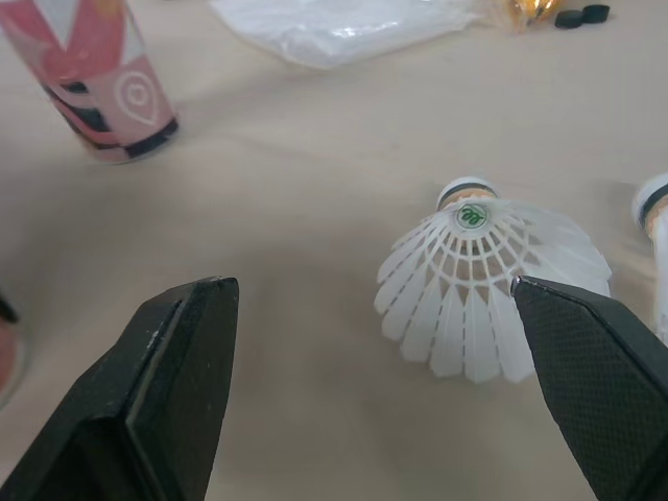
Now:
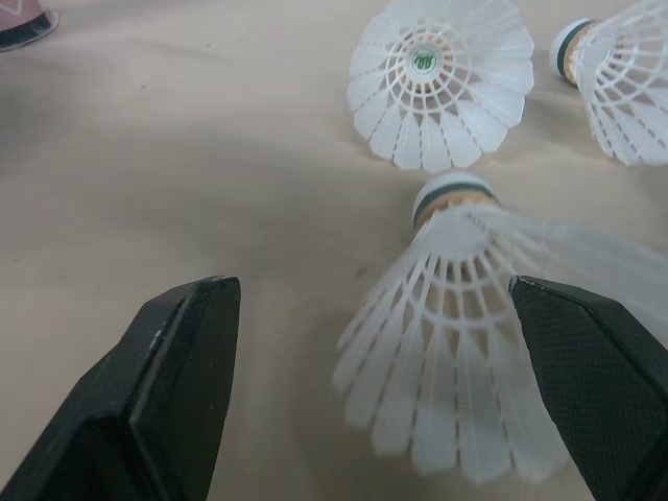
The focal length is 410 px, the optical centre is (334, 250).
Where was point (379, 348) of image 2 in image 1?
moved
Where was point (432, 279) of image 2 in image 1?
moved
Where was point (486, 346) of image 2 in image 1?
moved
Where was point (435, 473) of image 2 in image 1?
moved
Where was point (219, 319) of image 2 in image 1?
on the gripper
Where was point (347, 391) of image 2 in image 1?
moved
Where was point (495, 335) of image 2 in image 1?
moved
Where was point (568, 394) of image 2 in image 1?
on the gripper
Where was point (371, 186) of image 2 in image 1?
hidden
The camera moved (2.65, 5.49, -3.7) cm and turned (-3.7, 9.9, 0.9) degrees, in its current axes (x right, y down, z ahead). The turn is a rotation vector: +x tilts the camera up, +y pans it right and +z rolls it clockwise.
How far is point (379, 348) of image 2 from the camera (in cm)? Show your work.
Match in image 1: it moved, so can't triangulate
Estimated depth ≈ 11.2 cm
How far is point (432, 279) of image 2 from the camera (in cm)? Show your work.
Match in image 1: it moved, so can't triangulate
Estimated depth ≈ 12.4 cm
